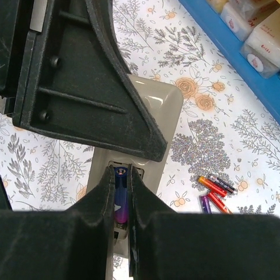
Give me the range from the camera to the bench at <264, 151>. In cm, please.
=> The bench at <264, 151> sits about 36 cm away.
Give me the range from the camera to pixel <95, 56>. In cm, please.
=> Pixel <95, 56> sits about 12 cm away.
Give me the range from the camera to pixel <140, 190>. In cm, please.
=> Pixel <140, 190> sits about 10 cm away.
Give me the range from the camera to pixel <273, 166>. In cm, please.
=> Pixel <273, 166> sits about 36 cm away.
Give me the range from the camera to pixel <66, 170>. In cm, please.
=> Pixel <66, 170> sits about 35 cm away.
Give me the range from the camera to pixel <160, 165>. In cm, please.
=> Pixel <160, 165> sits about 15 cm away.
